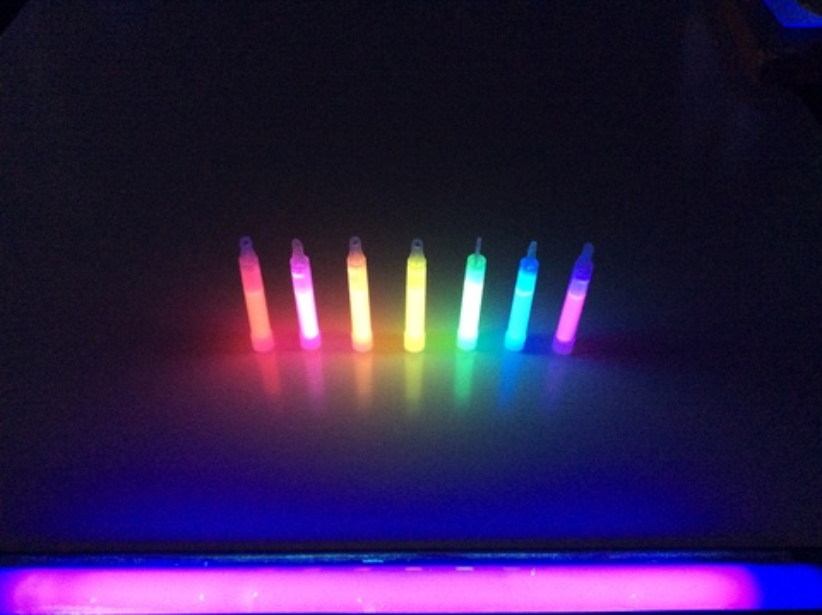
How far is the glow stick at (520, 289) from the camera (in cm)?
51.9
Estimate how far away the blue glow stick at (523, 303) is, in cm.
51.9
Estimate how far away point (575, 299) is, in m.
0.51
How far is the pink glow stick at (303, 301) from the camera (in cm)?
51.7
